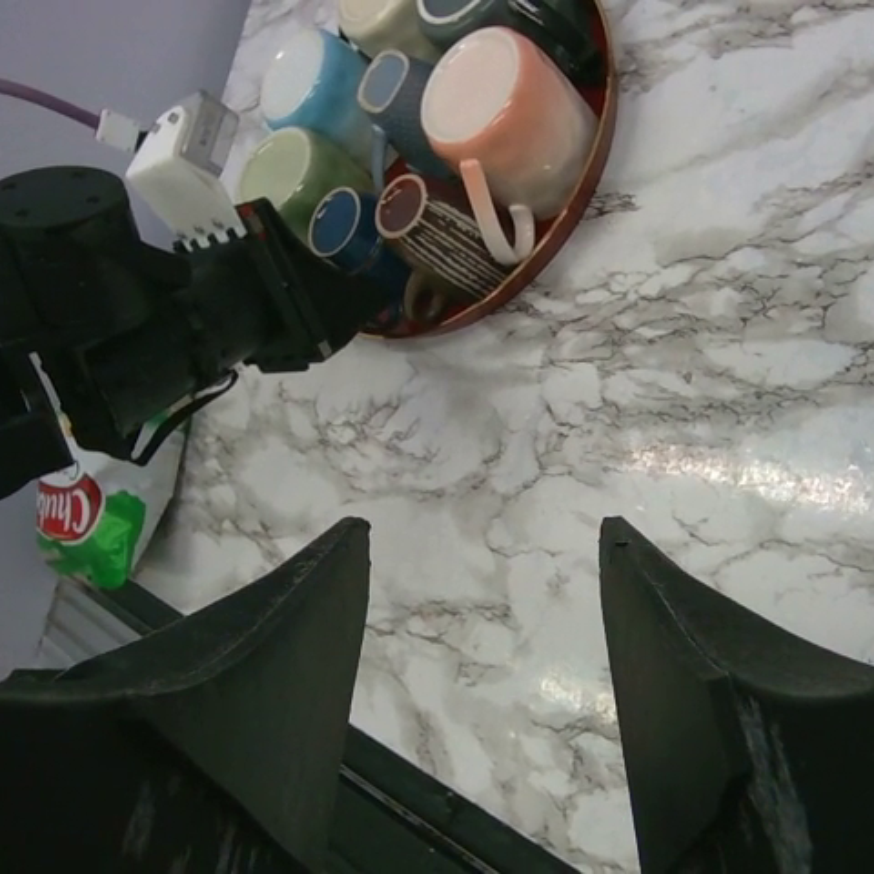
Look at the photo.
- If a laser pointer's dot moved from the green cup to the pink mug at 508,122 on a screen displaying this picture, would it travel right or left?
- right
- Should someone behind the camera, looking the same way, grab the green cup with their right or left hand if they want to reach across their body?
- right
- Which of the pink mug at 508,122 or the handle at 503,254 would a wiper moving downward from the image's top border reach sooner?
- the pink mug
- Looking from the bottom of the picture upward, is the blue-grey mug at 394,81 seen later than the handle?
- yes
